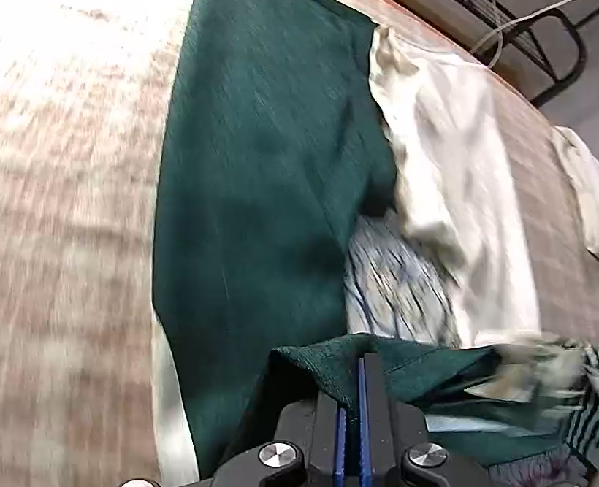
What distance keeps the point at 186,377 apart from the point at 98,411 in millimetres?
39

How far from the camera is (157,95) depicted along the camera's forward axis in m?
0.22

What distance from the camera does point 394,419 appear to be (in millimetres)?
93

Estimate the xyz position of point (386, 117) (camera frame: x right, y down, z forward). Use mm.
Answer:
(61, -91, 311)

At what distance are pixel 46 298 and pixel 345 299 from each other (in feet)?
0.46

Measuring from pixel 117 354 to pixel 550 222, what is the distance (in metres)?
0.41

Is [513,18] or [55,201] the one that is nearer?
[55,201]

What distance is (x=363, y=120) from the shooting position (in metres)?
0.29

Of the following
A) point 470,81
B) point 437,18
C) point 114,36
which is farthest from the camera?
point 437,18

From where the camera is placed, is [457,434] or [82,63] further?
[82,63]

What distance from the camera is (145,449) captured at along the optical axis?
0.495ft

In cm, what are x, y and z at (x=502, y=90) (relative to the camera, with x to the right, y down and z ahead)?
(25.0, -19.5, 50.0)

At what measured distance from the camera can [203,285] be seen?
190 mm

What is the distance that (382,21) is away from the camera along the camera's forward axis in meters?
0.40

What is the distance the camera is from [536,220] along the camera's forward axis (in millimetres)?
383

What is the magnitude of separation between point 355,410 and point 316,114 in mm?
216

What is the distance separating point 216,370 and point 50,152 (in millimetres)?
123

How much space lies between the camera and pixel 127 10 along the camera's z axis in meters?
0.24

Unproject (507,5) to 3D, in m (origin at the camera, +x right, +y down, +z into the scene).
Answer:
(0.741, -0.891, 1.368)

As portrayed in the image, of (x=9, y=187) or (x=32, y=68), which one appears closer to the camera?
(x=9, y=187)

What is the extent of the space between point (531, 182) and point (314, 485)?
1.401ft

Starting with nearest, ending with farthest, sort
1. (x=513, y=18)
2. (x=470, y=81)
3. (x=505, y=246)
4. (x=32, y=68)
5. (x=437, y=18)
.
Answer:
(x=32, y=68) → (x=505, y=246) → (x=470, y=81) → (x=513, y=18) → (x=437, y=18)

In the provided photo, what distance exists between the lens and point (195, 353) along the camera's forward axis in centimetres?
17.6
